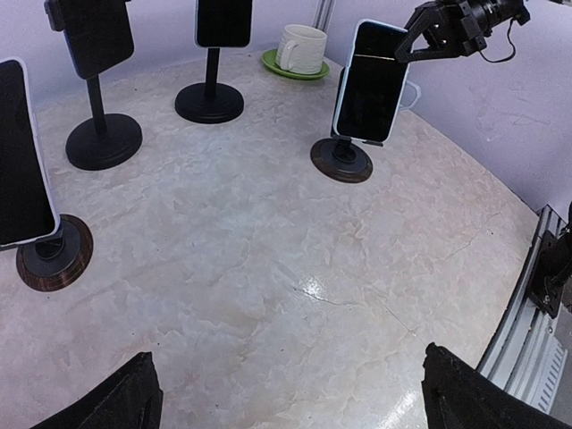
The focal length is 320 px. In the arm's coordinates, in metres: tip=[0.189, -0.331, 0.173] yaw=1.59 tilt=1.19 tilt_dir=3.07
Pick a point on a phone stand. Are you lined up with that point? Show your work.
Phone stand: at (50, 264)
Spot straight below the gripper: (247, 415)
Offset right in the picture ≈ -0.205 m
Offset up in the picture ≈ 0.108 m
Picture right, in the arm's axes = (cos(yaw), sin(yaw)) = (cos(1.59), sin(1.59)) = (-0.019, 1.000)
Picture up, in the arm's axes = (-sin(yaw), cos(yaw)) = (-1.000, -0.019)
Move = offset right × picture right + offset up × picture up = -0.205 × (-0.019, 1.000) + 0.108 × (-1.000, -0.019) = (-0.104, -0.207) m
Target = tip + move = (0.189, -0.331) + (-0.104, -0.207) = (0.085, -0.538) m
Length of the move = √((-0.104)² + (-0.207)²) = 0.232 m
Lined up (within 0.02 m)? 0.232 ≥ 0.02, so no
